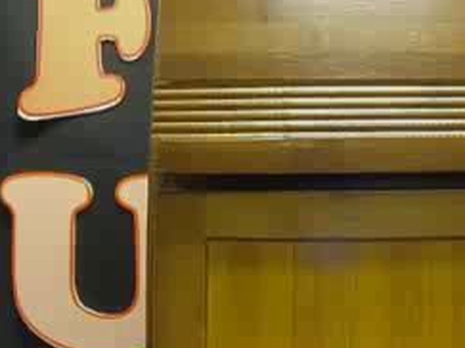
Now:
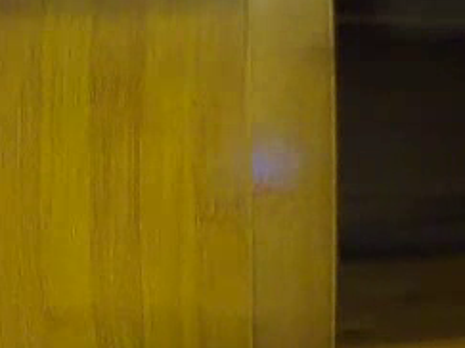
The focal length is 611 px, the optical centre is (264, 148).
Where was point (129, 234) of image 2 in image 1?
out of view
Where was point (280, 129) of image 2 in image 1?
out of view
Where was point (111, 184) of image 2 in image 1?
out of view
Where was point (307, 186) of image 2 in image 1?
out of view
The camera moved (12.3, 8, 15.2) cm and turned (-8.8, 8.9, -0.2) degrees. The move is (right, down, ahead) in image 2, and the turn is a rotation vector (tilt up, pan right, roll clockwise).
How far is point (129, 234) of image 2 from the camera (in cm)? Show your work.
In image 1: out of view, so can't triangulate
Depth by eye: about 22.5 cm
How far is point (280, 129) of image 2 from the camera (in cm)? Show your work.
In image 1: out of view, so can't triangulate
Depth by eye: about 23.0 cm
